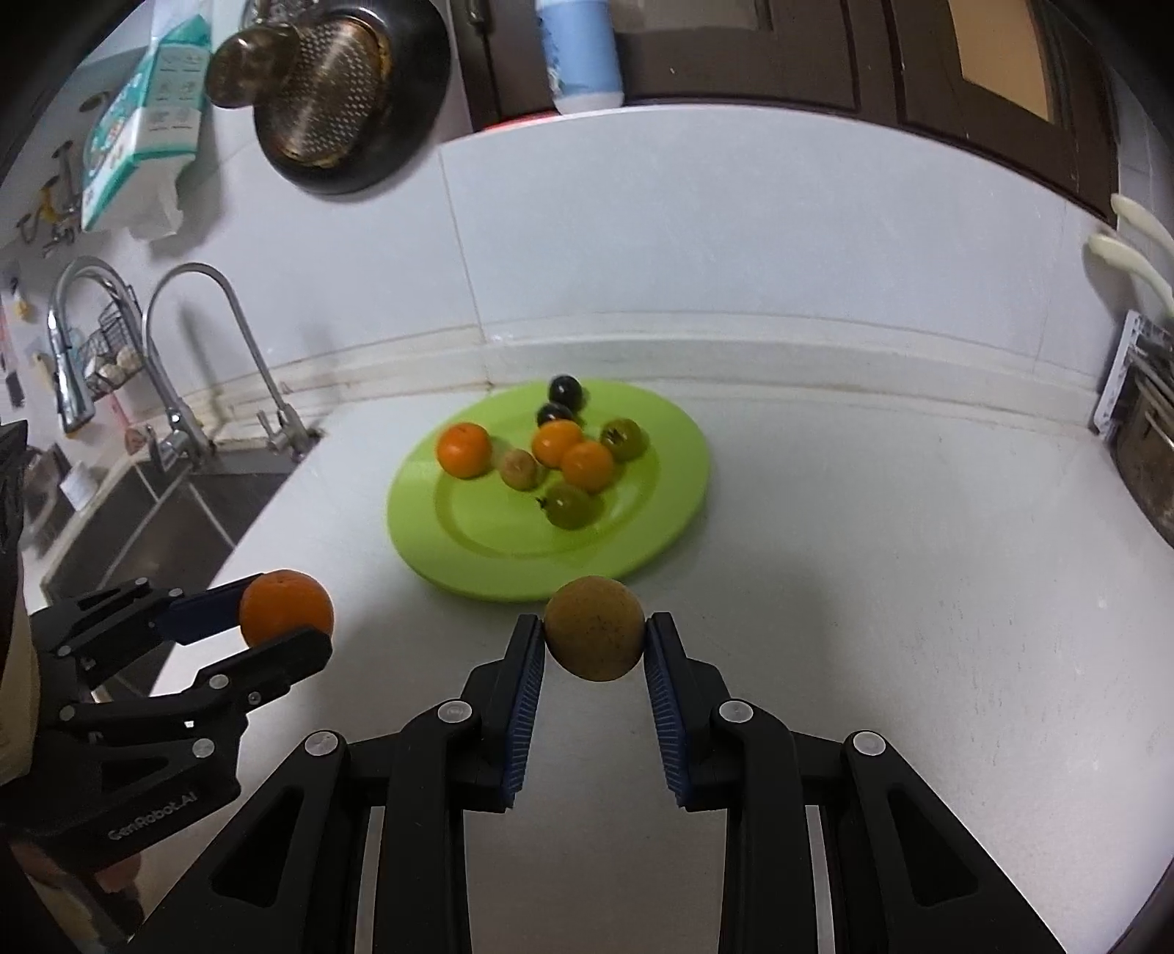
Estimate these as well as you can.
**Question:** What are the camera-frame x, y, z coordinates of the faucet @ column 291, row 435, in millimeters? The axes are x right, y down, z forward.
**Answer:** (-324, -74, 403)

